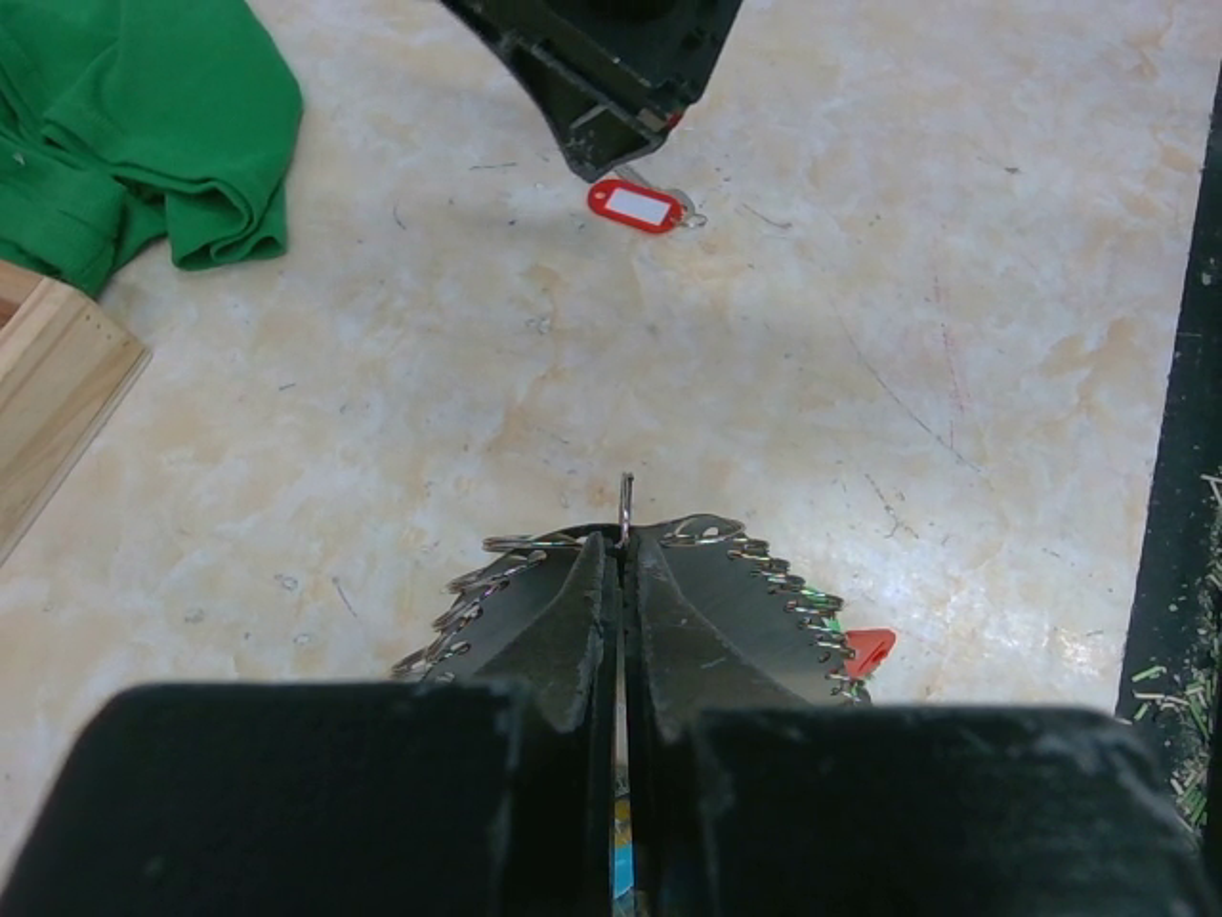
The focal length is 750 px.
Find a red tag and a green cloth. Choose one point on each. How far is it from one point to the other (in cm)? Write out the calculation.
Red tag: pixel (634, 205), depth ≈ 36.7 cm
Green cloth: pixel (149, 113), depth ≈ 37.5 cm
Offset in the image plane ≈ 25.1 cm
Depth offset = 37.5 − 36.7 = 0.8 cm
Straight-line distance = √(offset in the image plane² + depth offset²) = √(25.1² + 0.8²) = 25.1 cm
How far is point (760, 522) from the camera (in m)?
0.30
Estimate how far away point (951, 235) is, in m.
0.35
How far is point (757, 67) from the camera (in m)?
0.40
